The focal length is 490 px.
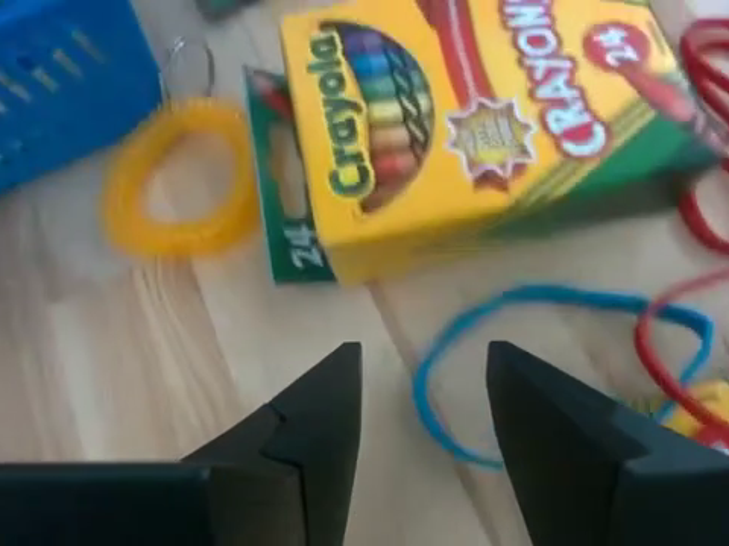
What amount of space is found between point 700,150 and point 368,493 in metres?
0.12

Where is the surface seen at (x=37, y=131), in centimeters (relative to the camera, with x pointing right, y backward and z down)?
(-9.4, -14.5, -4.1)

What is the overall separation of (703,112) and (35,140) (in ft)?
0.60

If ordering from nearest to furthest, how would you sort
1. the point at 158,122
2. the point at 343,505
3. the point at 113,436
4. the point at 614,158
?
the point at 343,505 → the point at 614,158 → the point at 113,436 → the point at 158,122

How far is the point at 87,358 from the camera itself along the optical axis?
14.2 cm

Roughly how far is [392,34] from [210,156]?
0.221 feet

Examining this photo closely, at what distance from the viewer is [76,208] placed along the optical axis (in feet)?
0.52

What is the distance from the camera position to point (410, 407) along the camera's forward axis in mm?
128

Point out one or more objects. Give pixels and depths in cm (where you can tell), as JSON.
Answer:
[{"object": "crayon box", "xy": [471, 123], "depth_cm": 12.0}, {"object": "blue band", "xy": [460, 323]}]

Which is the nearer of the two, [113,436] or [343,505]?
[343,505]

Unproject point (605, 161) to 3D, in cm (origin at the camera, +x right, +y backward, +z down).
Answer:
(5.7, -11.3, -2.6)

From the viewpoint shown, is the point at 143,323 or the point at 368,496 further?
the point at 143,323

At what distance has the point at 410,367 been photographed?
0.13 m

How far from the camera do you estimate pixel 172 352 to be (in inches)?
5.51

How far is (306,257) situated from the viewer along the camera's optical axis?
0.14m

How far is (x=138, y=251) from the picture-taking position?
0.15 m

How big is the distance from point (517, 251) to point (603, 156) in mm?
34

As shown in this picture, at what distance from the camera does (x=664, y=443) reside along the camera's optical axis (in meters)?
0.06
